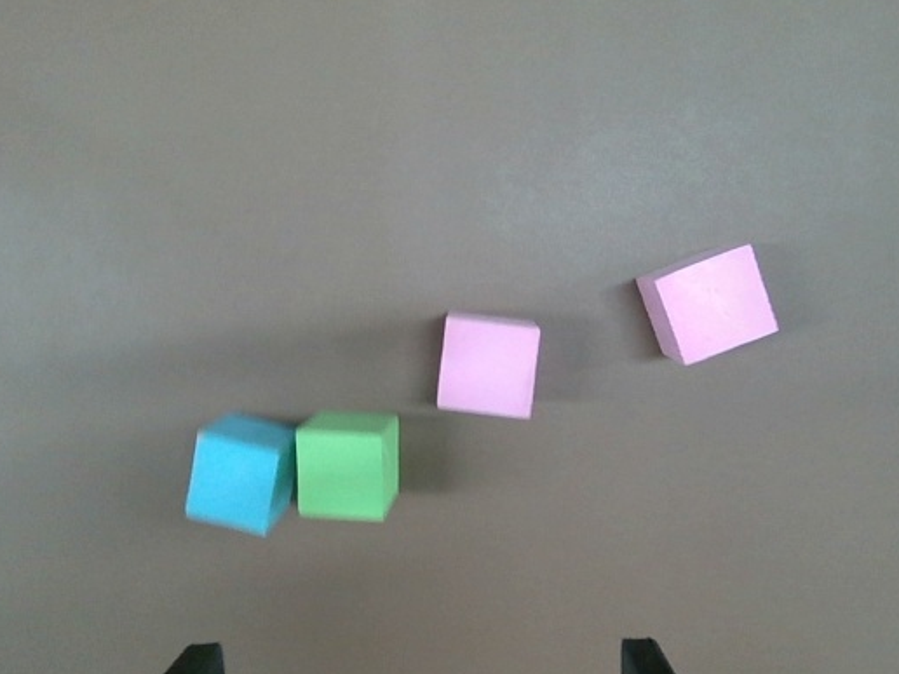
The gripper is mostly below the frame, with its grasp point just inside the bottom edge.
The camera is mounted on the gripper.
1. If the end effector wanted to touch the light pink block located at [706, 305], how should it shift along each of its own axes? Use metres. Tell me briefly.
It needs 0.163 meters right, 0.092 meters up and 0.272 meters forward.
2. How far ahead along the tool axis is the blue block located at [243, 476] from the TCP? Use metres. Tell me briefly.
Roughly 0.297 meters.
3. For alignment with the blue block located at [243, 476], is a rightward move of the end effector required? (yes/no)
No.
4. For the green foam cube, what's the left/right correction for the gripper? Use metres. Tell me briefly.
About 0.067 meters left.
5. How far away along the pointing direction is the green foam cube from the gripper fingertips? Use metres. Tell me briefly.
Around 0.288 meters forward.
